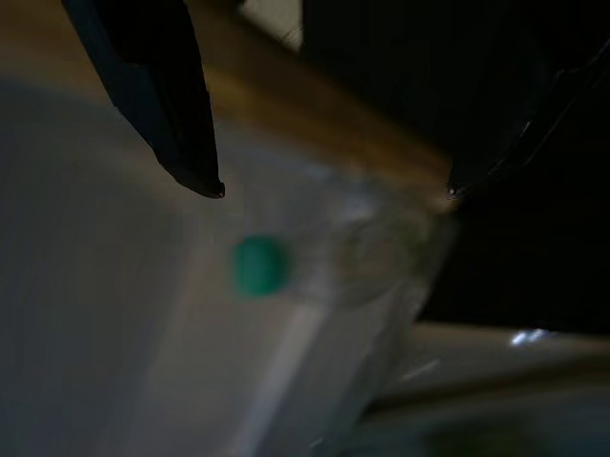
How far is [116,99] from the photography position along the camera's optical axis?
0.072 metres

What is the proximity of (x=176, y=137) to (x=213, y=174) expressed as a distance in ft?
0.078

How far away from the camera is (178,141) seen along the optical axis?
0.080 meters

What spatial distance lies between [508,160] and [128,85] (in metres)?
0.080

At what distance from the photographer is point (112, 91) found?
7.0cm

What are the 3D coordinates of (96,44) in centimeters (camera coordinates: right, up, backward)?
(-3.5, 3.2, -6.3)

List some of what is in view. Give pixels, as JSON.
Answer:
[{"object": "green-capped bottle", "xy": [315, 276]}]

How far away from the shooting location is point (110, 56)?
65mm

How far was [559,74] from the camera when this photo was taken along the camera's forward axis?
0.064 metres

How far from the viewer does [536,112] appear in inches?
2.78

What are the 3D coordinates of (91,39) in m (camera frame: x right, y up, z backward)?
(-0.036, 0.033, -0.063)

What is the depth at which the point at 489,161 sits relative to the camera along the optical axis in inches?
3.46

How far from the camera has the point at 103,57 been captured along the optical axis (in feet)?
0.213
